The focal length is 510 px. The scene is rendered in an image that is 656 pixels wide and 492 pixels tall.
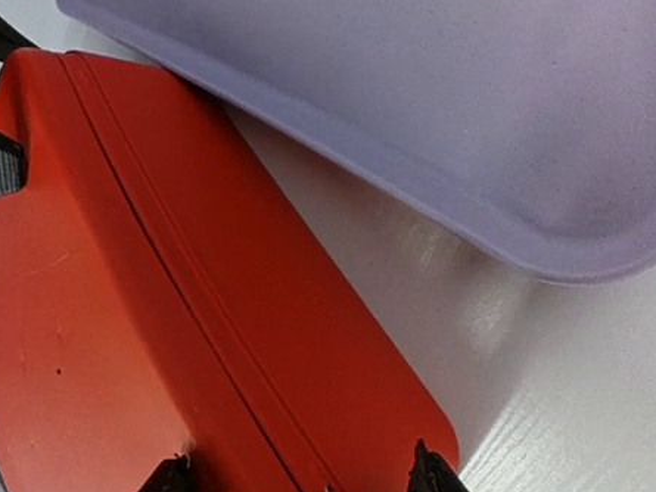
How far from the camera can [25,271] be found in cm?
13.3

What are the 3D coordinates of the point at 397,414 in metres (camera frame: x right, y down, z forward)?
(0.017, 0.041, 0.119)

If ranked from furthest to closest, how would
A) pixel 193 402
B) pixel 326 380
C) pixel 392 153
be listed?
pixel 392 153
pixel 326 380
pixel 193 402

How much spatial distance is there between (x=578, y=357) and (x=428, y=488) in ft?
0.186

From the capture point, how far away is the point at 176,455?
0.303 ft

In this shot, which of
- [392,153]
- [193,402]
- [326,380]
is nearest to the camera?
[193,402]

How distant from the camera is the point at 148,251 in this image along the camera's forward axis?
0.351 feet

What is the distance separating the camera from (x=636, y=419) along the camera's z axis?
0.106 metres

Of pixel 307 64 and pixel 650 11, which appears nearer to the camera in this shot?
pixel 650 11

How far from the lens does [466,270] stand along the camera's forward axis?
0.428 feet

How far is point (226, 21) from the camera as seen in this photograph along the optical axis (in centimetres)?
17.1

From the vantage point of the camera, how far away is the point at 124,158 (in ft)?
0.402

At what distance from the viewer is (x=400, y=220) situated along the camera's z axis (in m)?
0.140

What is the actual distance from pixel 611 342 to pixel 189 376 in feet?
0.319

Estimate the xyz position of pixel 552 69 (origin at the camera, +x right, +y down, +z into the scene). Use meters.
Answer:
(0.056, -0.043, 0.112)

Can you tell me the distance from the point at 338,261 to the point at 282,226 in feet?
0.066

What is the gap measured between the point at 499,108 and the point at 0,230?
0.521ft

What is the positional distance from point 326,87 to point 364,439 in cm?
10.1

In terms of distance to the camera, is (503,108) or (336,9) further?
(336,9)

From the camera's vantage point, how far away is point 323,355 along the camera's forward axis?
0.117 meters

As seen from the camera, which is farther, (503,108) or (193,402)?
(503,108)

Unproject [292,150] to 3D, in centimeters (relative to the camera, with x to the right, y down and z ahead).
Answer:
(-1.1, -3.0, 15.9)

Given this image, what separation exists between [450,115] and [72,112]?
102mm
